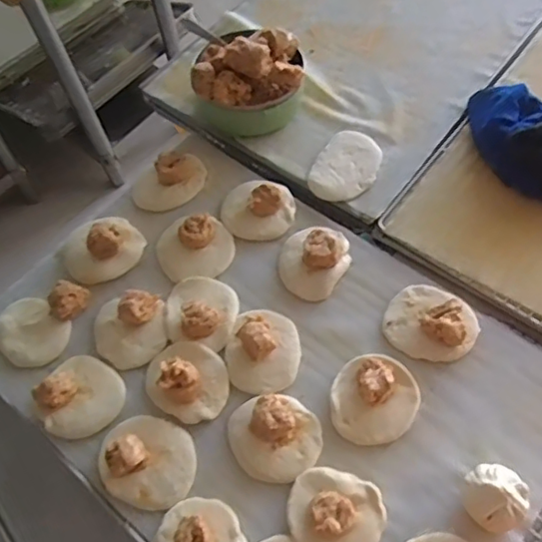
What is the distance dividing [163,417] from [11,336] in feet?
0.641

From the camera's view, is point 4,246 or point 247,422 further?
point 4,246

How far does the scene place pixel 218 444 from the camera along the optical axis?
58.8 cm

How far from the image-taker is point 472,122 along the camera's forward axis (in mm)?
755

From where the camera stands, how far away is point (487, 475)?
1.702ft

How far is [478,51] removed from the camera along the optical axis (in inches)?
33.13

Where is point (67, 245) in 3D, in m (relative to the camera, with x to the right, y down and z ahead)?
(-0.242, -0.031, 0.704)

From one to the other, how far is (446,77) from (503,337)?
1.275 ft

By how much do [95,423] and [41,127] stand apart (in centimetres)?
116.4

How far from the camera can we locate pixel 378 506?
21.32 inches

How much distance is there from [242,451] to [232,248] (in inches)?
9.25

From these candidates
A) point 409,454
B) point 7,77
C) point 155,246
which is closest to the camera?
point 409,454

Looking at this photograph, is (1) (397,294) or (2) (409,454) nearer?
(2) (409,454)

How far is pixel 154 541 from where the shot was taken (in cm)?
54.4

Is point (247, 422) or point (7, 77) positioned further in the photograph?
point (7, 77)

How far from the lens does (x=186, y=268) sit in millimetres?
685

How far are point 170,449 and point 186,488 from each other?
40 mm

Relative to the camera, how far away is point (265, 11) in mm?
900

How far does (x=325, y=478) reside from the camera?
55.4cm

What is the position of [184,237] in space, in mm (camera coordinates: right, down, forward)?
(-101, -39, 685)

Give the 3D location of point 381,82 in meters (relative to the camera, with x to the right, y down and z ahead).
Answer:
(0.153, -0.260, 0.814)

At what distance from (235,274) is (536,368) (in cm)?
33.8

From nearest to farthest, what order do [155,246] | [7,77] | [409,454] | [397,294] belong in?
[409,454], [397,294], [155,246], [7,77]
